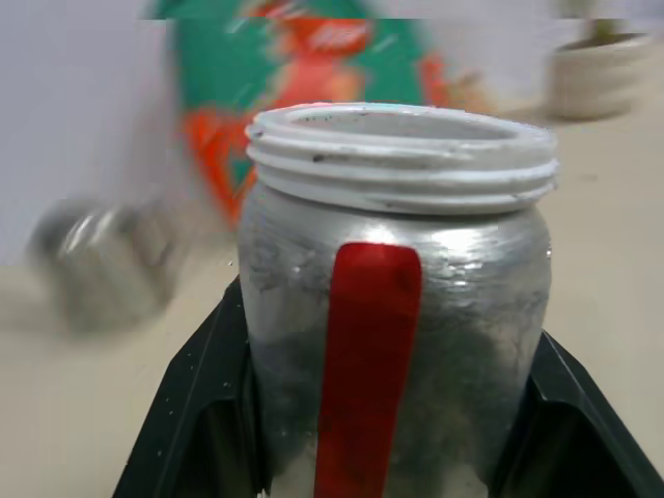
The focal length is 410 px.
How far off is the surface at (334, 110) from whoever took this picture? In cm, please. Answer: 7.8 cm
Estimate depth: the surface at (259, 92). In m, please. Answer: 0.357 m
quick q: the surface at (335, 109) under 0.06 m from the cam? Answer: no
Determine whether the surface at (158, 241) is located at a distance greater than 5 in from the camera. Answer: yes
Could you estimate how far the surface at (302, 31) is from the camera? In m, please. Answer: 0.362 m
